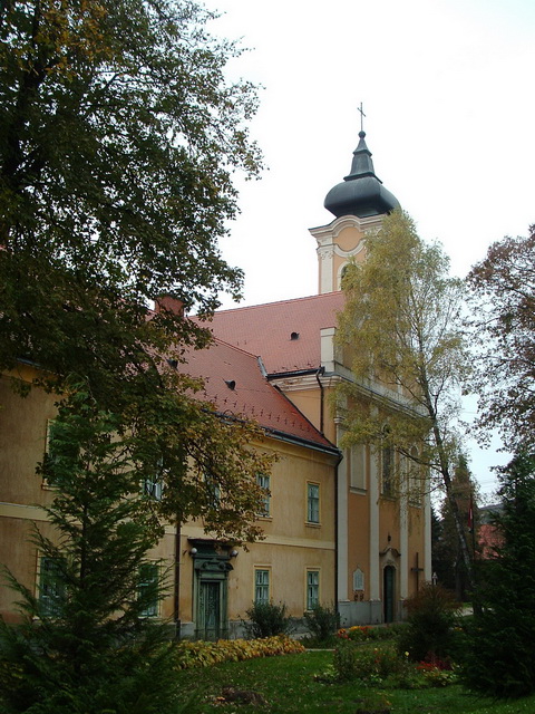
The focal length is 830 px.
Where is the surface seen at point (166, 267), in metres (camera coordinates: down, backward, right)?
(-1.38, -12.85, -1.55)

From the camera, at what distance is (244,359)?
29.8m

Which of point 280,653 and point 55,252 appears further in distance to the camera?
point 280,653

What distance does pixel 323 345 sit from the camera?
29.5 meters

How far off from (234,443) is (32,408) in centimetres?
584

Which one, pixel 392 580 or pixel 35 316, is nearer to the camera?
pixel 35 316

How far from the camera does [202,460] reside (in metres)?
13.5

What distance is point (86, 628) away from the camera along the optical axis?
6090 mm

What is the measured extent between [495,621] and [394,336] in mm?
15337

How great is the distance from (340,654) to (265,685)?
139 centimetres

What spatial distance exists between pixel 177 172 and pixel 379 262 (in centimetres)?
1379

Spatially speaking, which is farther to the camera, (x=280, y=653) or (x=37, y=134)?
(x=280, y=653)

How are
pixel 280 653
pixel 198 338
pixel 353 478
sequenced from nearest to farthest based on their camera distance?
pixel 198 338 < pixel 280 653 < pixel 353 478

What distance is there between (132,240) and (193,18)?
4.00m

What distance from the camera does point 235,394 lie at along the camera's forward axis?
2598 centimetres

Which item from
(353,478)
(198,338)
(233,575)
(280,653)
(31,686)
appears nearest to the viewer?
(31,686)

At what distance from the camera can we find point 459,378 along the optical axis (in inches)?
964

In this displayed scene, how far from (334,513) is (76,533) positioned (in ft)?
73.3

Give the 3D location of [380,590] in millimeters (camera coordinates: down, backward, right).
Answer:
(8356, -29875, 4048)

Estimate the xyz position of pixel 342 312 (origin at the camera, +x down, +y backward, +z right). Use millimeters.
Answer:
(-1404, -26625, 2399)

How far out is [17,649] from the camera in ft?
19.8

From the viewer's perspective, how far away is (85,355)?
1213 cm

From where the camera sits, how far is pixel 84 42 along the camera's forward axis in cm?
1067
